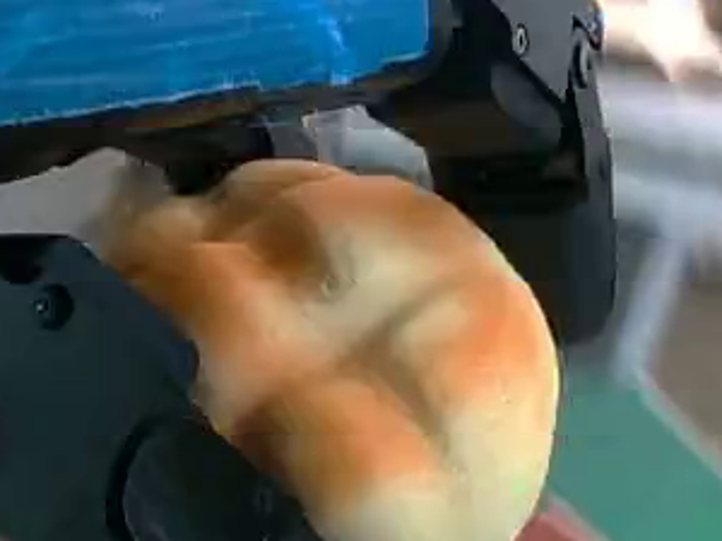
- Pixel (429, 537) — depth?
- 114 mm.
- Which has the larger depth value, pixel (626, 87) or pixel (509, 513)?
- Pixel (626, 87).
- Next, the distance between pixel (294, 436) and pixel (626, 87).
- 1087 mm.
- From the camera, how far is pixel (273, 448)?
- 112 mm.
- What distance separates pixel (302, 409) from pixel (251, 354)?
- 9 mm.
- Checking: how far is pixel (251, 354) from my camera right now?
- 115 mm.
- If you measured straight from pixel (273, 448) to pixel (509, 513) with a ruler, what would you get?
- 33 mm.
